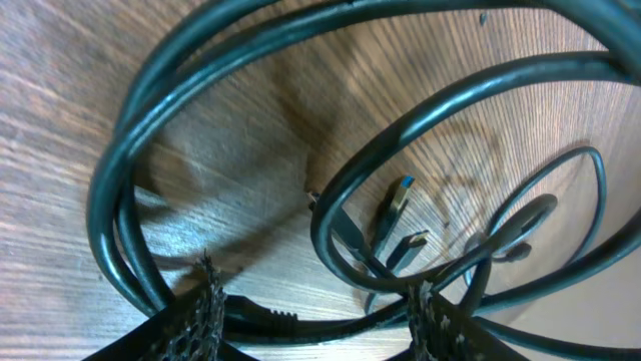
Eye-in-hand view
In camera coordinates, the point at (101, 323) has a depth of 4 inches.
The estimated depth of the point at (364, 141) from the camera is 5 inches.
The 3D distance between the point at (364, 141) and the point at (574, 138) comes to 8 inches.
The estimated depth of the point at (527, 241) from the camera is 14 inches.
The distance between the camera and the point at (574, 138) comes out to 9 inches.
The point at (328, 296) sits 7 inches from the camera.
